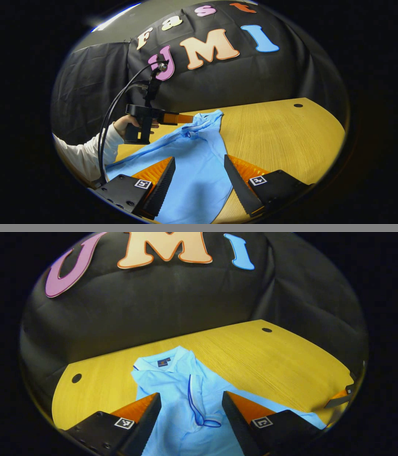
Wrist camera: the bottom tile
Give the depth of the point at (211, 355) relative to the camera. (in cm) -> Somewhere near 31.8 cm.
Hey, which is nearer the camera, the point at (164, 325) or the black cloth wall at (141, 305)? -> The nearer one is the black cloth wall at (141, 305).
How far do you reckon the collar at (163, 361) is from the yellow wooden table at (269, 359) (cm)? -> About 29.2 cm, straight-line.
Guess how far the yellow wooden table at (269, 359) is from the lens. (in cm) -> Its depth is about 28.4 cm.
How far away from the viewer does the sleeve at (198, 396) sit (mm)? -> That's 194 mm.
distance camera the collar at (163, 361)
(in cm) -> 29.9 cm or so.
